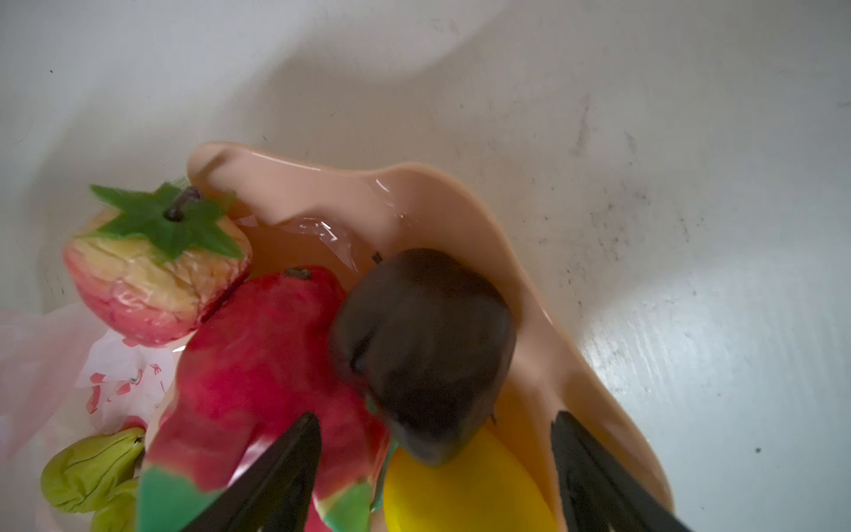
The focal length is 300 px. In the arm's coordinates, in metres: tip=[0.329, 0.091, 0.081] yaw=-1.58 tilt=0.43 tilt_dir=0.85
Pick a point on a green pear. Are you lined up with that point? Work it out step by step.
Green pear: at (91, 468)
Spot straight below the gripper: (474, 337)
Gap right in the picture ≈ -0.366 m
Gap up in the picture ≈ -0.171 m
Picture right, in the arm's axes = (cos(yaw), sin(yaw)) = (cos(-1.58), sin(-1.58)) = (-0.009, -1.000)
Picture up, in the arm's axes = (-sin(yaw), cos(yaw)) = (1.000, -0.009)
Move = gap right · picture right + gap up · picture up = -0.366 · (-0.009, -1.000) + (-0.171) · (1.000, -0.009) = (-0.168, 0.368) m
Goal = tip + move = (0.329, 0.091) + (-0.168, 0.368) = (0.161, 0.459) m
Length of the move = √((-0.168)² + 0.368²) = 0.405 m
Lined up (within 0.02 m)? 0.405 ≥ 0.02, so no
